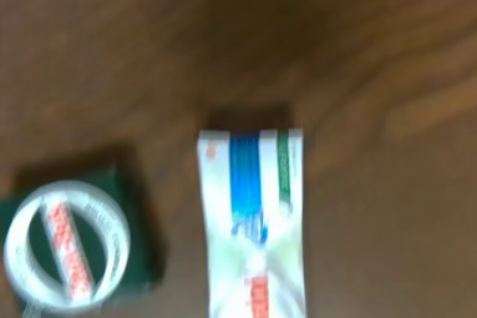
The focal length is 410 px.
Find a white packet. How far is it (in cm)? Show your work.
Pixel: (249, 161)
Endpoints: (208, 260), (302, 258)
Apparent span = √((302 − 208)² + (260 − 258)²) = 94 px
True span ≈ 4.5 cm
Depth = focal length × true span ÷ apparent span = 410 × 4.5 ÷ 94 = 19.6 cm
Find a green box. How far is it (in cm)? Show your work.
Pixel: (70, 227)
Endpoints: (56, 181), (95, 310)
Apparent span = √((95 − 56)² + (310 − 181)²) = 135 px
True span ≈ 6.3 cm
Depth = focal length × true span ÷ apparent span = 410 × 6.3 ÷ 135 = 19.1 cm
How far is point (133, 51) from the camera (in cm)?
21.2
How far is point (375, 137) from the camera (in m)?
0.227
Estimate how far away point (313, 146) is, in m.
0.224
